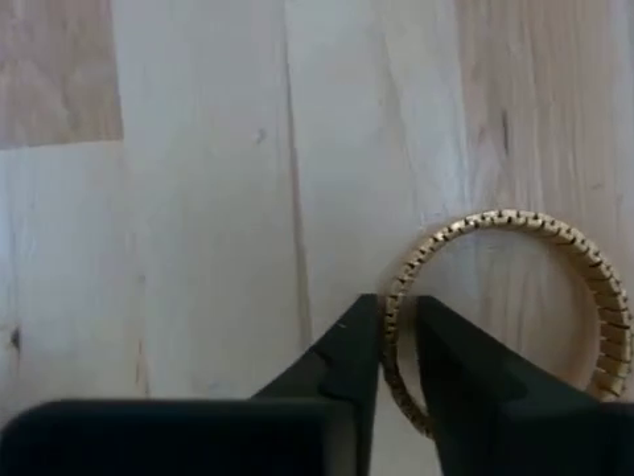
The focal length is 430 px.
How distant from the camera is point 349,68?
0.357 feet

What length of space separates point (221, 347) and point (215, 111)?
61mm

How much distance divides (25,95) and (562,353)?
15.3cm

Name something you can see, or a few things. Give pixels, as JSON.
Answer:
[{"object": "gold stretch-band ring", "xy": [554, 265]}]

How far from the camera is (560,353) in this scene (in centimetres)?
10.6

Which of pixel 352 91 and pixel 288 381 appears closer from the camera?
pixel 288 381

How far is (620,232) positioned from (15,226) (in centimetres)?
15.7

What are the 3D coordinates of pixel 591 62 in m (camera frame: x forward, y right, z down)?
(0.103, 0.070, -0.045)

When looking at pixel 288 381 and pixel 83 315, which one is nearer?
pixel 288 381

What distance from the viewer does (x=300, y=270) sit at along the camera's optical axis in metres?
0.112

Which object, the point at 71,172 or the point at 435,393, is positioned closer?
the point at 435,393

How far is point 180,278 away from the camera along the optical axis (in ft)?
0.376

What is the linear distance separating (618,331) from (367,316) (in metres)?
0.067

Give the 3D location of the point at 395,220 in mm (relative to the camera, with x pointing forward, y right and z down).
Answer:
(109, 20, -5)

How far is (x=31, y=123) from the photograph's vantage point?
117 mm

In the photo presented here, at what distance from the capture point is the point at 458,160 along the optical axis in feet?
0.351

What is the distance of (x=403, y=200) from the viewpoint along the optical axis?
0.109m

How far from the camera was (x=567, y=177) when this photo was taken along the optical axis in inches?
4.12
